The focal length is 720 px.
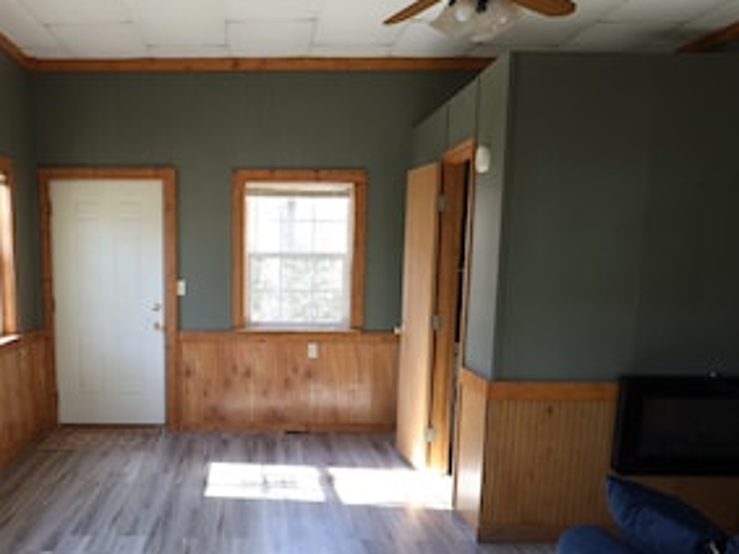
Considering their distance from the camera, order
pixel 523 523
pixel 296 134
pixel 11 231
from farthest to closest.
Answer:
pixel 296 134 → pixel 11 231 → pixel 523 523

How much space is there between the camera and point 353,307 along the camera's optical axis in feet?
20.3

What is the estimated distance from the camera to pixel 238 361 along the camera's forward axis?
6023 mm

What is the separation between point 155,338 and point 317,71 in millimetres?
2560

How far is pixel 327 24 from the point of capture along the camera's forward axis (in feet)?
16.8

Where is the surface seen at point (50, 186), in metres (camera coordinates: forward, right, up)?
(5.76, -2.69, 0.76)

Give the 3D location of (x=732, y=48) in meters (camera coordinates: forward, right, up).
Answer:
(5.81, 2.39, 1.51)

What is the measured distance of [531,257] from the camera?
13.2 ft

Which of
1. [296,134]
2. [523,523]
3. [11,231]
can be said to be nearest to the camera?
[523,523]

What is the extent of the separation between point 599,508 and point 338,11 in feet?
11.0

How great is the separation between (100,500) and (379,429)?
271cm

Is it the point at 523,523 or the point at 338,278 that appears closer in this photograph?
the point at 523,523

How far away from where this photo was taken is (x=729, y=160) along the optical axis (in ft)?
13.7

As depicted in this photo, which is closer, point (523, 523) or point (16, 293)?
point (523, 523)

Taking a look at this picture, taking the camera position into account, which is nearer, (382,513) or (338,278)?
(382,513)

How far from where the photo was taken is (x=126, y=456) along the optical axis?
510 cm

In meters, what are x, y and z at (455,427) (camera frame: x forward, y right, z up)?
(4.69, 0.52, -0.98)

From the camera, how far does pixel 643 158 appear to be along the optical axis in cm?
409

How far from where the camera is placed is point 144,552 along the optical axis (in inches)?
134

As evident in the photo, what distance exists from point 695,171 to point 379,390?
2.96 meters

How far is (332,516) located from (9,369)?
2.63 meters

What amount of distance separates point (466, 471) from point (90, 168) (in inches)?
152

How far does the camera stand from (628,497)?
2.17m
